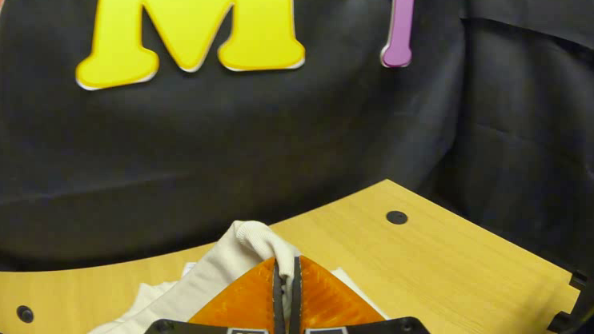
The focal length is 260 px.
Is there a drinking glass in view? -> No, there isn't.
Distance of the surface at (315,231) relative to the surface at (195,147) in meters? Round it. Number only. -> 0.29
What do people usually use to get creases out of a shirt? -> An iron
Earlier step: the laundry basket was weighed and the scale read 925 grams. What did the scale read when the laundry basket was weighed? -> 925 grams
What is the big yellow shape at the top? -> A letter M
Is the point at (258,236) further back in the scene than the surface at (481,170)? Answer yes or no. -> No
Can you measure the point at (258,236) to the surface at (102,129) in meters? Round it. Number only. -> 0.30
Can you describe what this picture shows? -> A gripper with orange fingers is at a cream cloth on a light wooden surface, in front of a black fabric backdrop with colourful letter shapes on it.
